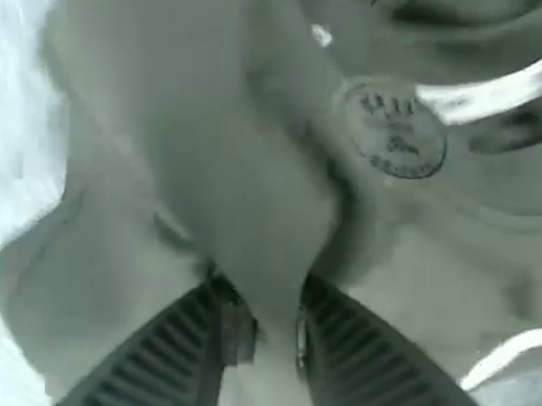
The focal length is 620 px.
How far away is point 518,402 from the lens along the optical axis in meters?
0.243

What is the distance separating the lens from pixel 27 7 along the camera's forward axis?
16.7 centimetres

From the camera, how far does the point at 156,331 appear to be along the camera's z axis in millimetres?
112

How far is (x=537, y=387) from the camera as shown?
0.793ft

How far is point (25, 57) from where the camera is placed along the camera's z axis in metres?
0.172
